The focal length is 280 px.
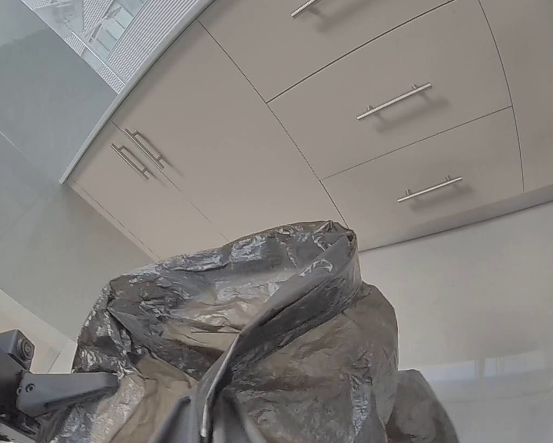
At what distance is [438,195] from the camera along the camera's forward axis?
641 mm

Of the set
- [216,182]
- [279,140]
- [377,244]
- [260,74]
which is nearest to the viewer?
[260,74]

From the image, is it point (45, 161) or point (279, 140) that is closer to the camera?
point (279, 140)

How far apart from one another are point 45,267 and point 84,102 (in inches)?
29.95

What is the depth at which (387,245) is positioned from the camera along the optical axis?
34.30 inches

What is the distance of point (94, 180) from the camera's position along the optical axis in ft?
2.699

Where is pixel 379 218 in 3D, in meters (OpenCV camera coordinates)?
(0.267, -0.009, 0.731)

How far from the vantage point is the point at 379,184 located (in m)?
0.662

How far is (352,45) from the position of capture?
468mm

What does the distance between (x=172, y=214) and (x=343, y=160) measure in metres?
0.555

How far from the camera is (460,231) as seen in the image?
752 mm

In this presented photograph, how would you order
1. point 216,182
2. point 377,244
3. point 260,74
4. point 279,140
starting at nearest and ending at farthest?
point 260,74
point 279,140
point 216,182
point 377,244

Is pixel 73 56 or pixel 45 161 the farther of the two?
pixel 73 56

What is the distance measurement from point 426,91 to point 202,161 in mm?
531

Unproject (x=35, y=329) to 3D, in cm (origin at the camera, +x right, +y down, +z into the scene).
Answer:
(-187.0, 85.3, 156.0)

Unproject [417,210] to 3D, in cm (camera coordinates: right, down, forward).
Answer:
(35.2, -3.1, 68.4)

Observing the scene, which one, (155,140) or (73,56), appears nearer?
(155,140)

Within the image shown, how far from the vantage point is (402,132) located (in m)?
0.564

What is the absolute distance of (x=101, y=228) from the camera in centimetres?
93.3

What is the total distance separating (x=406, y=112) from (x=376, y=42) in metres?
0.146

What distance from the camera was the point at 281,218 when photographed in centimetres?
79.9

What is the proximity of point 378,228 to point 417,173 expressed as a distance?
0.190 m

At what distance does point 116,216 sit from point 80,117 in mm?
489
